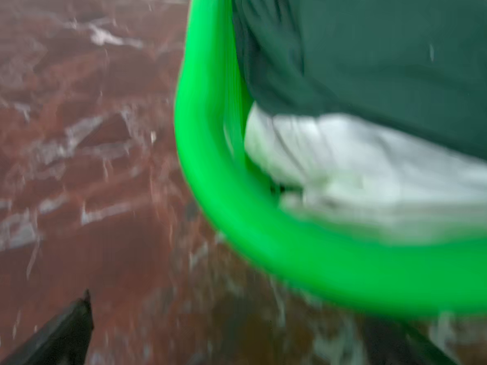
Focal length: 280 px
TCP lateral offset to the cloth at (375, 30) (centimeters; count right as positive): 8.2
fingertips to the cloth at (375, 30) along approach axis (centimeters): 9.6
